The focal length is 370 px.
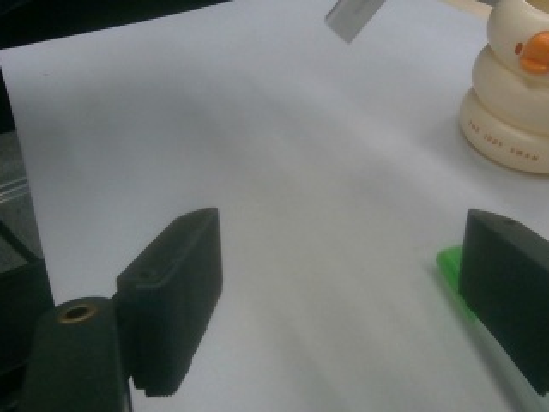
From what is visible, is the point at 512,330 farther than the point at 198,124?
No

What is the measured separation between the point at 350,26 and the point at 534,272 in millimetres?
189

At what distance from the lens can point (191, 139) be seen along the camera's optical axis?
0.301 metres

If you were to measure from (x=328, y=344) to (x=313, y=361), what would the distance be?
0.038 ft

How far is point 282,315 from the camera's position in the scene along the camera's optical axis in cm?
19.5

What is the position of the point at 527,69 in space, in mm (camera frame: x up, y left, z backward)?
(78, -144, -200)

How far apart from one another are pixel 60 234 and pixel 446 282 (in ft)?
0.772

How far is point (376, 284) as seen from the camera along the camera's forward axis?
20.2cm

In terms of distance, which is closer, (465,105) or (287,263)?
(287,263)

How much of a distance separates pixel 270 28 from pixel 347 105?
0.178 m

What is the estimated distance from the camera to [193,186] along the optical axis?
0.266 metres

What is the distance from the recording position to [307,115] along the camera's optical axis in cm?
31.3

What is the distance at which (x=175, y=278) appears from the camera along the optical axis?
72 mm

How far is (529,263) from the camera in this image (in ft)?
0.239

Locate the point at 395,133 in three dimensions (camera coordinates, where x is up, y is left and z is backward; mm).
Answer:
(58, -96, -290)

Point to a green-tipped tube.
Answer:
(452, 261)

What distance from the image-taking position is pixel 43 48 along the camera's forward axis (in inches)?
16.72
